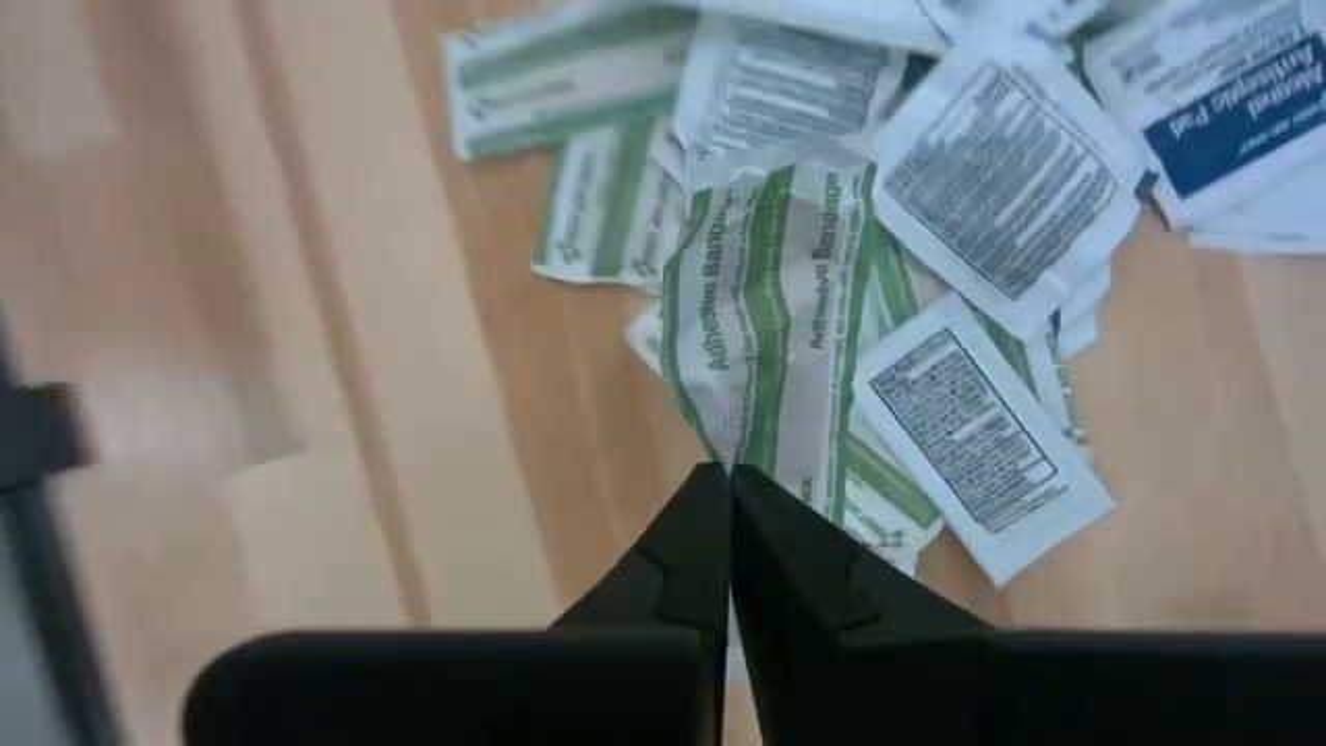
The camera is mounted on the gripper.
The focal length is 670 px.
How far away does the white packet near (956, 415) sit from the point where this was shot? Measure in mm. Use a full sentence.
The white packet near (956, 415) sits 155 mm from the camera.
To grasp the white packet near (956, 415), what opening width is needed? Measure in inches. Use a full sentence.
The span of the white packet near (956, 415) from edge to edge is 1.2 in.
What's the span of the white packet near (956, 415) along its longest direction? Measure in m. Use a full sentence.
The maximum extent of the white packet near (956, 415) is roughly 0.062 m.
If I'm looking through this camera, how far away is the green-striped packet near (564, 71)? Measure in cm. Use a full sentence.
The z-distance from the camera to the green-striped packet near (564, 71) is 16.6 cm.
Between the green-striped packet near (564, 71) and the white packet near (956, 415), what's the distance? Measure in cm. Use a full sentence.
Taking depth into account, the green-striped packet near (564, 71) and the white packet near (956, 415) are 12.6 cm apart.
